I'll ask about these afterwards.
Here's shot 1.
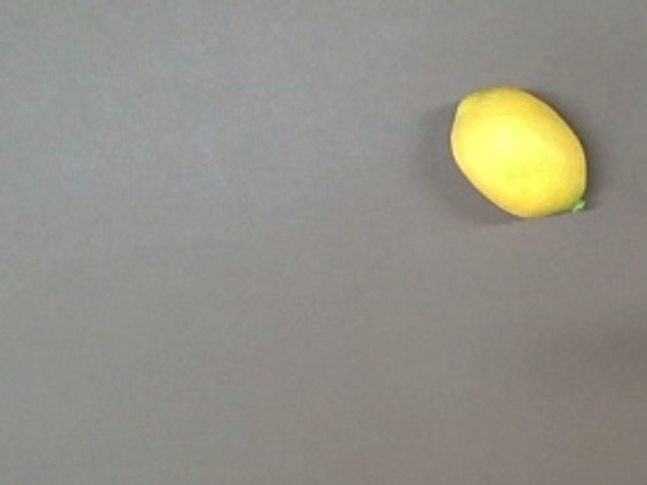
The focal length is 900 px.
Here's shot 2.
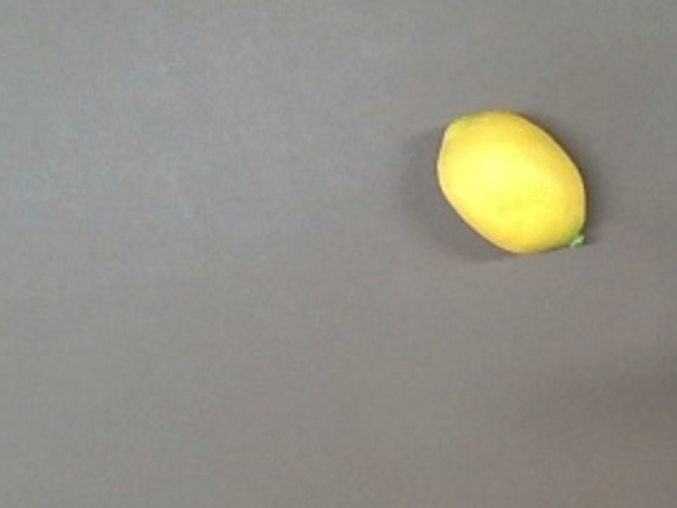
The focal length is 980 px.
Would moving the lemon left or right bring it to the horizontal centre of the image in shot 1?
left
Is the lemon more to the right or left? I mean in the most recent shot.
right
